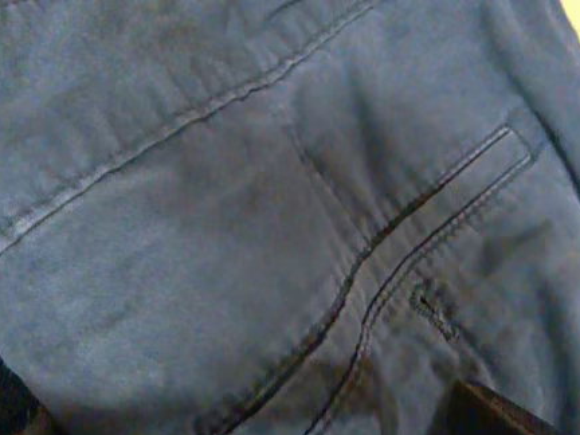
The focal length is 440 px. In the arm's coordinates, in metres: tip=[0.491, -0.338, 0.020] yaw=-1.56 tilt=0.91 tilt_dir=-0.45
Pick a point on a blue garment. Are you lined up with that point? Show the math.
Blue garment: pixel (279, 210)
Going straight down, the gripper lands at: (282, 400)
Error right in the picture ≈ -0.008 m
Error up in the picture ≈ 0.039 m
Picture right, in the arm's axes = (cos(yaw), sin(yaw)) = (cos(-1.56), sin(-1.56)) = (0.011, -1.000)
Picture up, in the arm's axes = (-sin(yaw), cos(yaw)) = (1.000, 0.011)
Move = error right · picture right + error up · picture up = -0.008 · (0.011, -1.000) + 0.039 · (1.000, 0.011) = (0.039, 0.008) m
New position = tip + move = (0.491, -0.338) + (0.039, 0.008) = (0.530, -0.330) m
Length of the move = √(0.039² + 0.008²) = 0.040 m
Lined up (within 0.02 m)? 0.040 ≥ 0.02, so no
